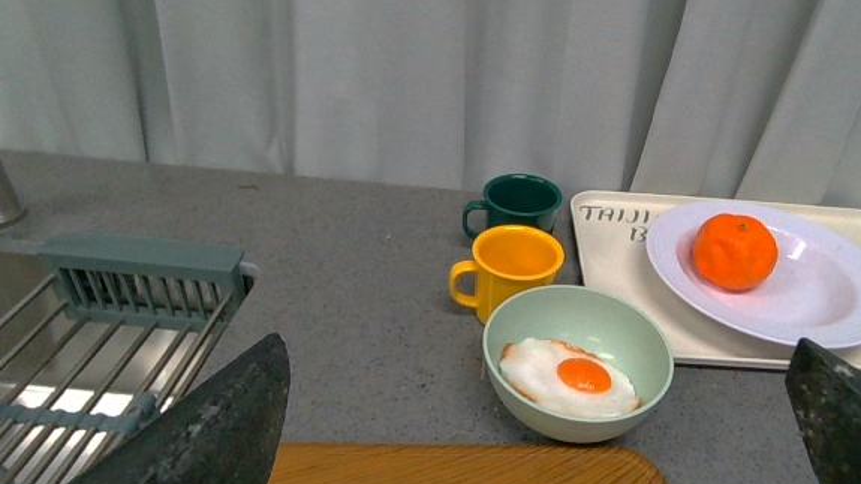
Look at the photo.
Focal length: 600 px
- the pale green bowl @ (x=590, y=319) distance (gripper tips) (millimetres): 386
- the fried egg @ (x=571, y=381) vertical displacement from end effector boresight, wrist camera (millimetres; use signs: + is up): -236
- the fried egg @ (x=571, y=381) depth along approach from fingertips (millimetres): 250
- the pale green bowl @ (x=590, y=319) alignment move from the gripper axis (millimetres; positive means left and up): -80, -222
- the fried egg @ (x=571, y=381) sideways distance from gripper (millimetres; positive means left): -58
